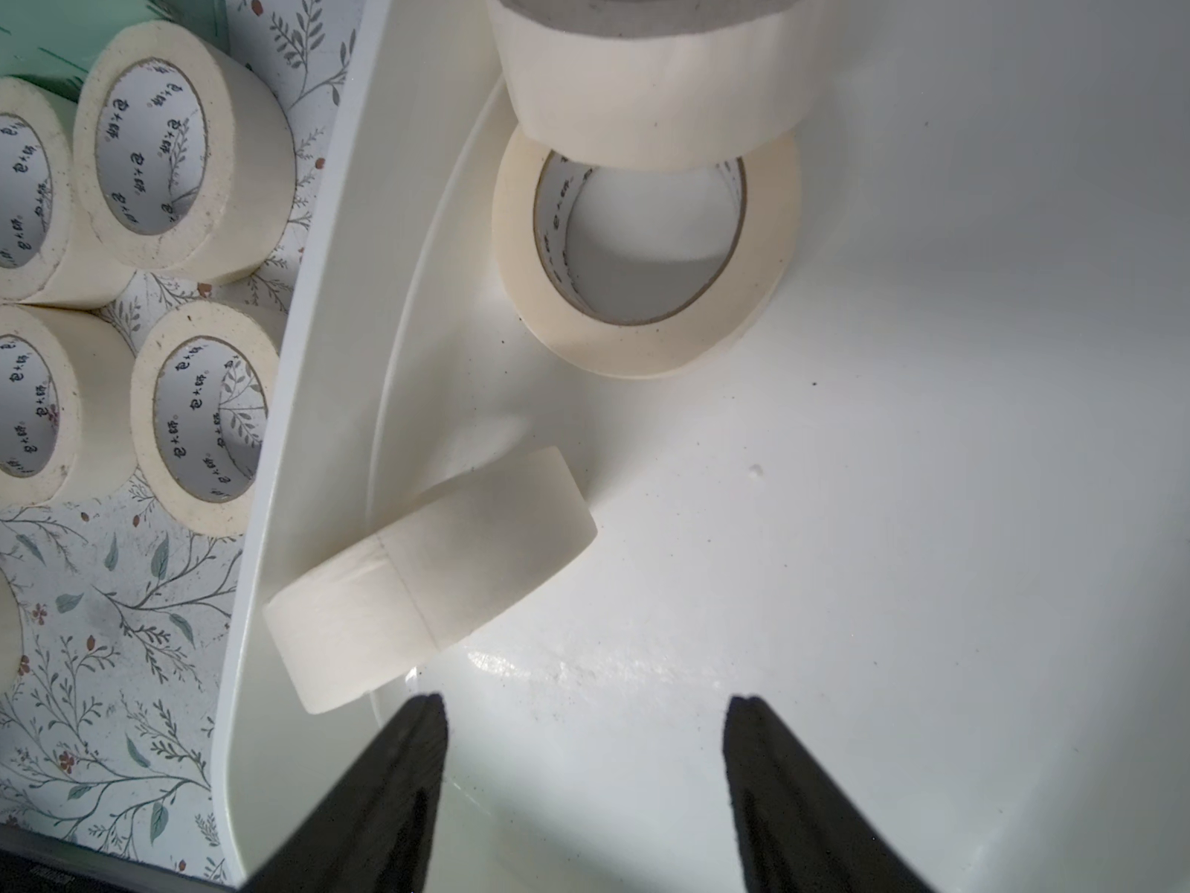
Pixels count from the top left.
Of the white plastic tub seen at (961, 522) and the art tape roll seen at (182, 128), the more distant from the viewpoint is the art tape roll.
